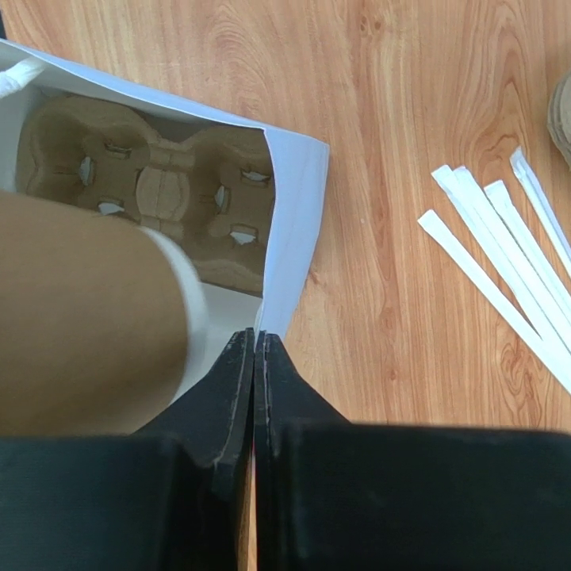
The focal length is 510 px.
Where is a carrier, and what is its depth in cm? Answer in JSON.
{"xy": [146, 178], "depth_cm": 35.8}
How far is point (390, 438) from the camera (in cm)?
3.4
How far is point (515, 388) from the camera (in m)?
0.432
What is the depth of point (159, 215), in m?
0.357
